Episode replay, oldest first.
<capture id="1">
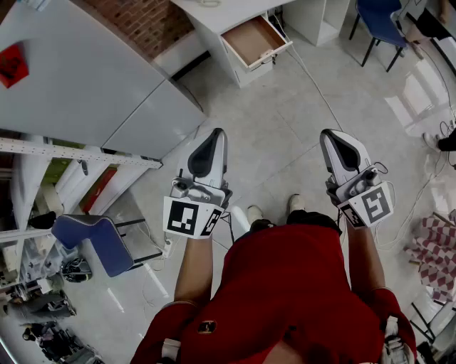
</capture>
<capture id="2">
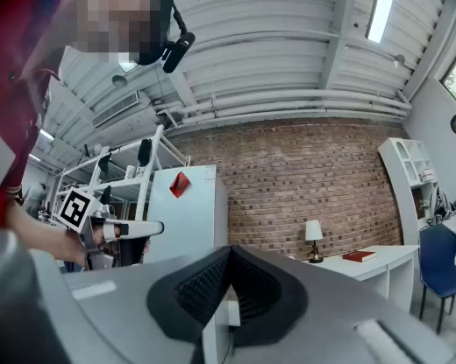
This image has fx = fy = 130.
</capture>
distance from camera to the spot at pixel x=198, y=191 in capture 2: 0.9 m
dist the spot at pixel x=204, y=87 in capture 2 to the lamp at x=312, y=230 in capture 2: 2.2 m
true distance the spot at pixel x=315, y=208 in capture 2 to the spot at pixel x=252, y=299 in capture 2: 1.5 m
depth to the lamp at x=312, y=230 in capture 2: 1.0 m
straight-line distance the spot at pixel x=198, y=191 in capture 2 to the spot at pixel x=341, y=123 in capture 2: 2.2 m
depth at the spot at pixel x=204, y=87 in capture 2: 1.7 m
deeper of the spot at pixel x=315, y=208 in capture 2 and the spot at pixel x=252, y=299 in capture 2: the spot at pixel x=315, y=208 in capture 2
